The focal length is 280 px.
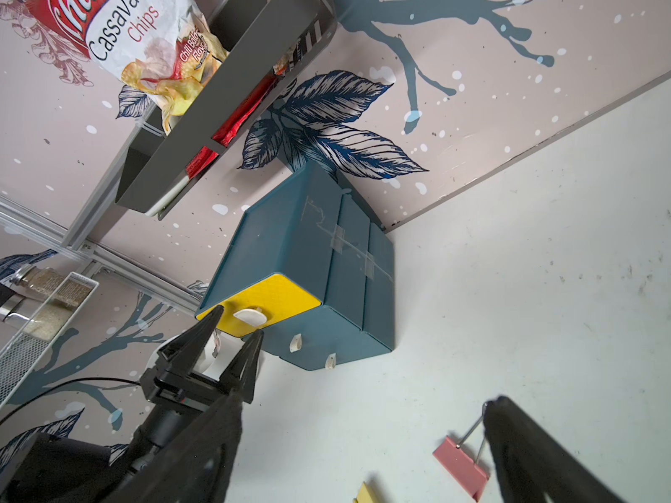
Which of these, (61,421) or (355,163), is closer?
(355,163)

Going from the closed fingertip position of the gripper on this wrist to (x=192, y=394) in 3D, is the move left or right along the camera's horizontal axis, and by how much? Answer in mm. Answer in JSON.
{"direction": "left", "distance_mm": 153}

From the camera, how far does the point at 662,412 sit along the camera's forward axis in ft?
0.684

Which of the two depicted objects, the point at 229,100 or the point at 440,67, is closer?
the point at 229,100

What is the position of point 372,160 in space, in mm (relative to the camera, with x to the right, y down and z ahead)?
(75, -167, 550)

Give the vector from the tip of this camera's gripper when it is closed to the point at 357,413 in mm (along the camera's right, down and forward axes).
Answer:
(25, 170, 317)

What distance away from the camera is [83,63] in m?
0.494

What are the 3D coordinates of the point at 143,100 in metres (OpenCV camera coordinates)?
(-0.330, -0.245, 0.522)

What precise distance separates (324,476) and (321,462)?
18 mm

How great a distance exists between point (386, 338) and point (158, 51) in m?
0.446

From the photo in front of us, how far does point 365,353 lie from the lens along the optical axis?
44.1 centimetres

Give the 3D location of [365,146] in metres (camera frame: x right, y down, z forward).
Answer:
(0.060, -0.188, 0.534)

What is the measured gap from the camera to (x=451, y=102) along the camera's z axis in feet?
1.509

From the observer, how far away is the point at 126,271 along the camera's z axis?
808 mm

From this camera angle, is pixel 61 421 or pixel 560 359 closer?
pixel 560 359

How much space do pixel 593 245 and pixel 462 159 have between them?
266 millimetres

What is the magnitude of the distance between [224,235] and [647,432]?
768 millimetres

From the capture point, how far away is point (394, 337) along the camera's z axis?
1.431 feet

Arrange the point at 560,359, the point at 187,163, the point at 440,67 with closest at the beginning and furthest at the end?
the point at 560,359
the point at 187,163
the point at 440,67

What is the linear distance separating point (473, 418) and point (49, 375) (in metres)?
0.847

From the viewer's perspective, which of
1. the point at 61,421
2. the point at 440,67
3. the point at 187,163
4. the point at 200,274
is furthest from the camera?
the point at 200,274

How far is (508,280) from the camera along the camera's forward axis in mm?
356

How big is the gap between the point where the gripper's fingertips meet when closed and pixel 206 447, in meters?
0.047

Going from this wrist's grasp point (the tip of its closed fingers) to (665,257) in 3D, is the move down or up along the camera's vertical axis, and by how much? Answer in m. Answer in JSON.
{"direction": "up", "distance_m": 0.044}

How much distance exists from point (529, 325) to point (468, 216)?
0.658ft

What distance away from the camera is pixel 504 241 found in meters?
0.388

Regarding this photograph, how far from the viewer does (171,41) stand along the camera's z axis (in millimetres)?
339
